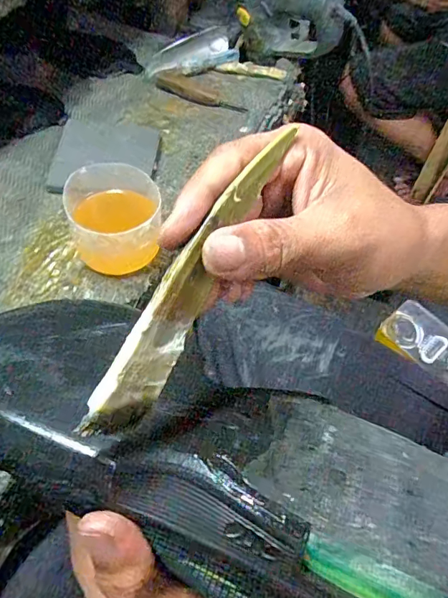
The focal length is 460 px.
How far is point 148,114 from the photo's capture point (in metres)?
0.608

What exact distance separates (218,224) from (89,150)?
1.479 ft

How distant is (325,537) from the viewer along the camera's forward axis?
0.170 meters

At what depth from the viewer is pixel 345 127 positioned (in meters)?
1.132

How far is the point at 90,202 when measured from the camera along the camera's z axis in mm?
484

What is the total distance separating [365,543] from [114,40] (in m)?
0.700

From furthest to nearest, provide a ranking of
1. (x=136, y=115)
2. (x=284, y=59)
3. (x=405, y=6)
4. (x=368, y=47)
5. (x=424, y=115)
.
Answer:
1. (x=424, y=115)
2. (x=368, y=47)
3. (x=405, y=6)
4. (x=284, y=59)
5. (x=136, y=115)

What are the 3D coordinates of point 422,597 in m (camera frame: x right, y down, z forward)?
(0.068, 0.101, 0.163)

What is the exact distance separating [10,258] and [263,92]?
41.5 cm

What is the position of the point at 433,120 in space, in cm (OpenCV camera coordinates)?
(50.4, -42.8, 106.2)

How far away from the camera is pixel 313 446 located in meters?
0.205

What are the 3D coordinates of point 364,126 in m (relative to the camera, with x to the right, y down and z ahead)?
(0.354, -0.434, 1.117)

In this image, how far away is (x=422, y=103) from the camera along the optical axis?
3.337ft

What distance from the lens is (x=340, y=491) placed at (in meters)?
0.187

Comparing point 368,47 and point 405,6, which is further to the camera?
point 368,47

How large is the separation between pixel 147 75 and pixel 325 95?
21.32 inches

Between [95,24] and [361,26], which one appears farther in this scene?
[361,26]

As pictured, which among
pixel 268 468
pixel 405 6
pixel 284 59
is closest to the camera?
pixel 268 468

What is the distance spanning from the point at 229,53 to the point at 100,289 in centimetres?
42.5

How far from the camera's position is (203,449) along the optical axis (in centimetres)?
18.8

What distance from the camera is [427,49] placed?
894mm

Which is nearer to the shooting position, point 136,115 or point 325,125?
point 136,115

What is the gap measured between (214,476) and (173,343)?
5.3 cm
